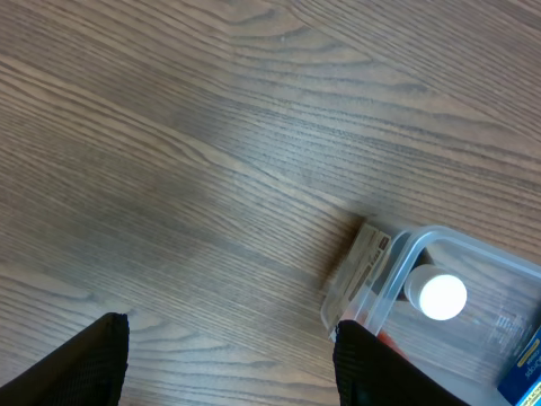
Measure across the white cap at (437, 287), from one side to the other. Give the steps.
Real span ≈ 2.7 cm
Edge pixels: (425, 313), (445, 273)
Span in pixels = √((445 - 425)² + (313 - 273)²) = 45 px
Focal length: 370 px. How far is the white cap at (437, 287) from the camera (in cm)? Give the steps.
Distance = focal length × real span / span in pixels = 370 × 2.7 / 45 = 22.2 cm
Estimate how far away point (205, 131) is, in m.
0.308
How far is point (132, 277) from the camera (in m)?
0.324
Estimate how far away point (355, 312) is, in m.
0.265
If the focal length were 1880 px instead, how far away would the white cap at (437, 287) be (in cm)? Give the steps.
Distance = focal length × real span / span in pixels = 1880 × 2.7 / 45 = 112.8 cm
